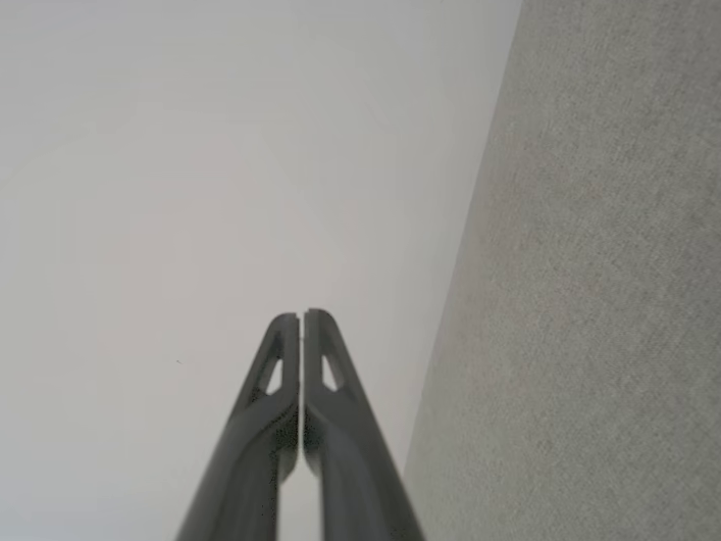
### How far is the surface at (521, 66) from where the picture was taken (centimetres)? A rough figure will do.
Roughly 35 cm.

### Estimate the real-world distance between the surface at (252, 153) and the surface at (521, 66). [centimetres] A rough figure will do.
Roughly 30 cm.

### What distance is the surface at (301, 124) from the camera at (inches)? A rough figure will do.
Roughly 22 in.

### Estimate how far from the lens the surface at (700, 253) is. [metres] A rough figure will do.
Roughly 0.19 m.

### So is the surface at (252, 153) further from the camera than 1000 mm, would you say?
No.

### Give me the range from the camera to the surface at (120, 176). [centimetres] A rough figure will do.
Roughly 52 cm.

